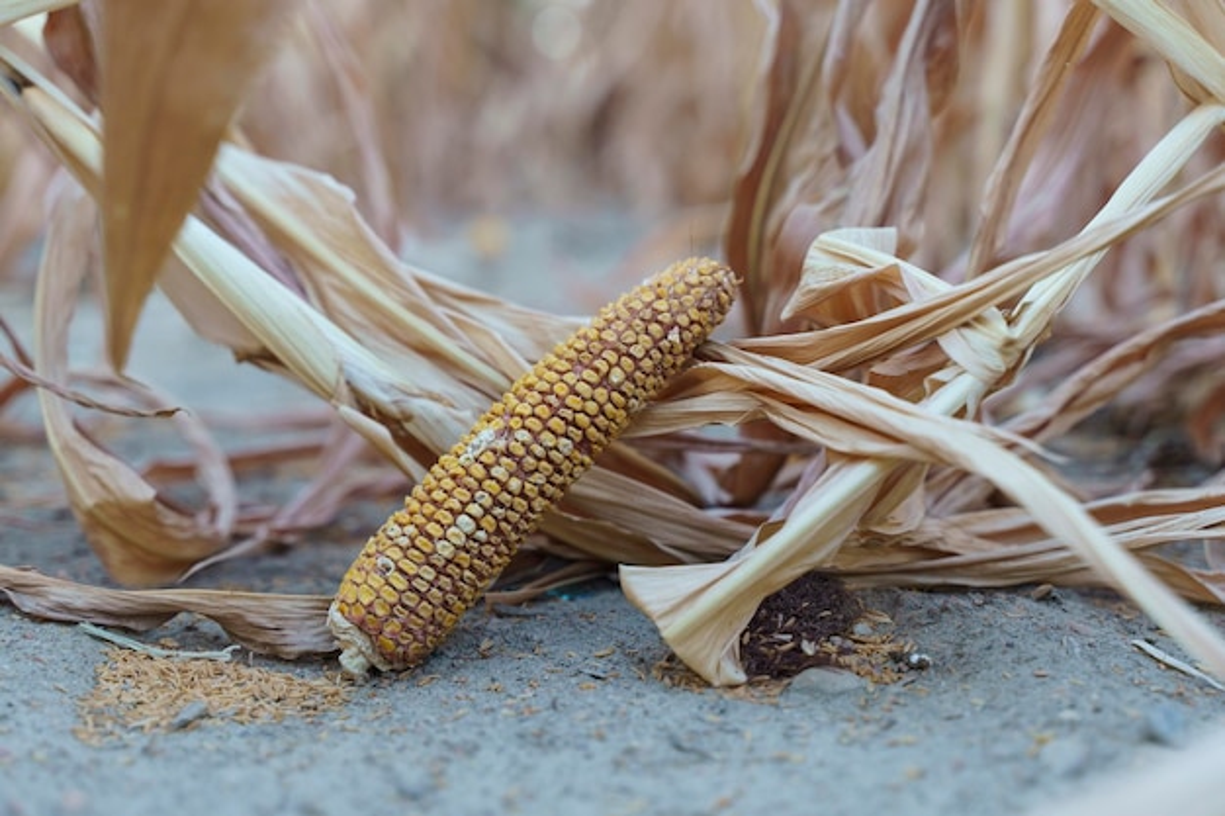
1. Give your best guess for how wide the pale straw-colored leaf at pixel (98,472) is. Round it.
approximately 0.05 m
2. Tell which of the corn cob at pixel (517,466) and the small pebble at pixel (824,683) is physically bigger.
the corn cob
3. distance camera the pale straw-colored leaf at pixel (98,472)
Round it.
approximately 0.66 m
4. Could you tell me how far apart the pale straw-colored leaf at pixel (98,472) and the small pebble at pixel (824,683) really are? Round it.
approximately 0.28 m
